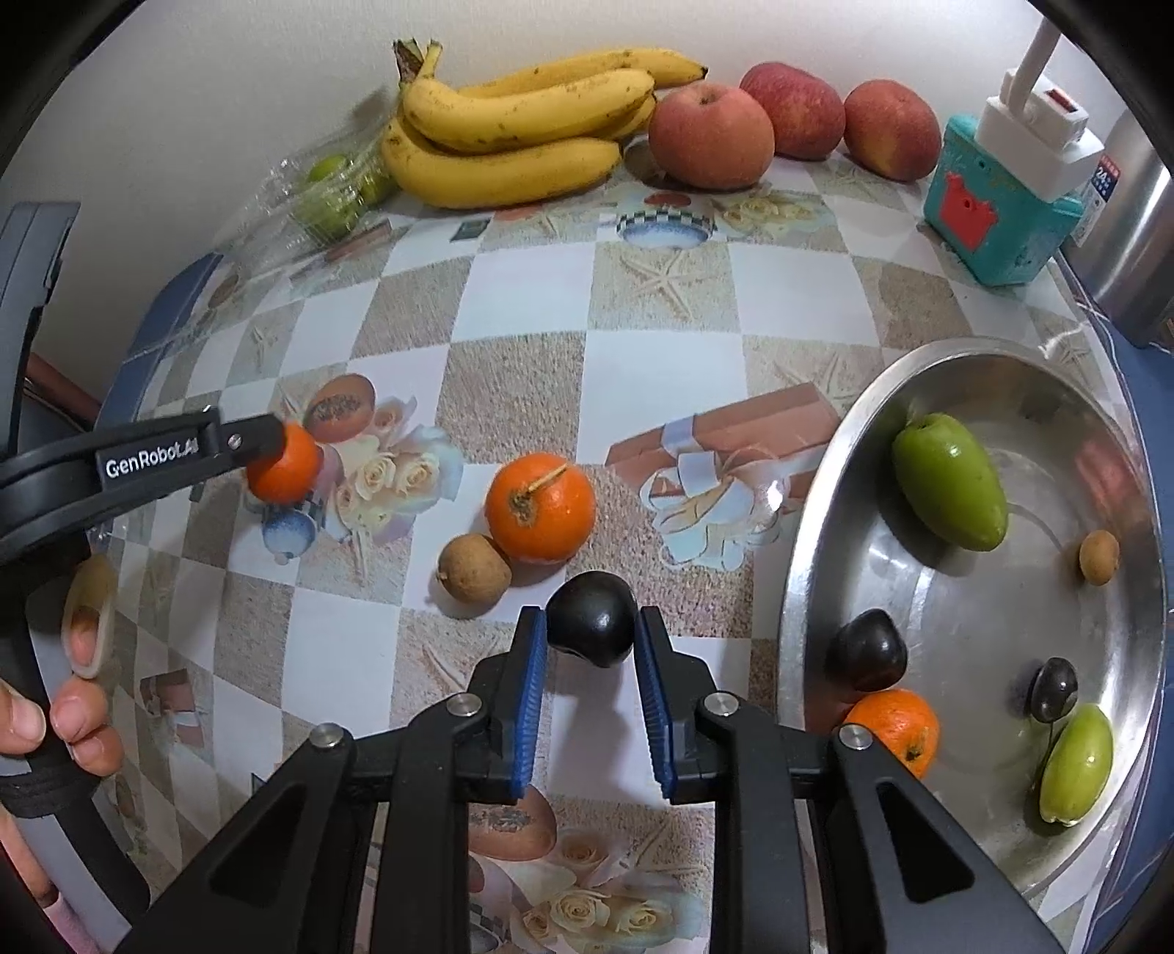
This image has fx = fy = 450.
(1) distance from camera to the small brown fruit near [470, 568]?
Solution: approximately 14.3 cm
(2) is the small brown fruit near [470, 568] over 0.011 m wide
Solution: yes
